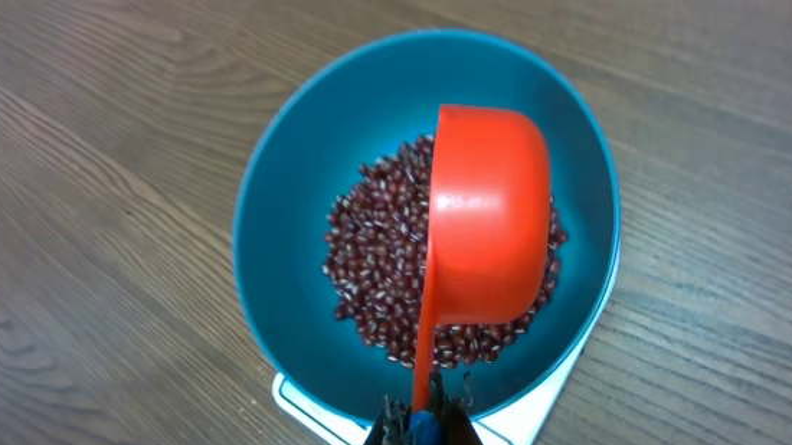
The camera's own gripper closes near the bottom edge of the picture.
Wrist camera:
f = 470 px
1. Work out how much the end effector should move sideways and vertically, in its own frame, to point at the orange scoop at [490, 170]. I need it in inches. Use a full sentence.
It's 0.5 inches right and 1.7 inches up in the gripper's frame.
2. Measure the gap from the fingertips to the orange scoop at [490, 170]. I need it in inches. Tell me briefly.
Around 2.3 inches, I'd say.
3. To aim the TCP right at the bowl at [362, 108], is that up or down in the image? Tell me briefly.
Move the hand up.
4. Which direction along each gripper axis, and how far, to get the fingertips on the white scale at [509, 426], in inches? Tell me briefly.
Move 1.5 inches right, 4.4 inches down and 4.5 inches forward.
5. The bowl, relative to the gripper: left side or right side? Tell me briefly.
Pretty sure it's left.
